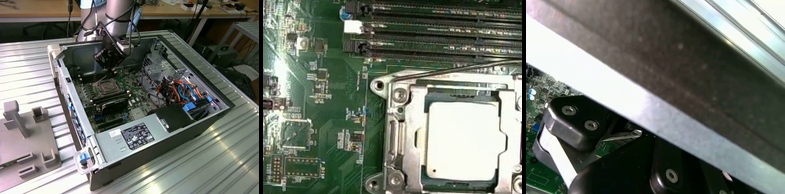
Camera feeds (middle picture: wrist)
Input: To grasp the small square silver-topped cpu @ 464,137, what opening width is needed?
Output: About 4.4 cm
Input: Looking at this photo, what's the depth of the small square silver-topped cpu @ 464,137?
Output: About 18.4 cm
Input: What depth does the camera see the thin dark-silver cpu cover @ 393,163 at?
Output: About 18.6 cm
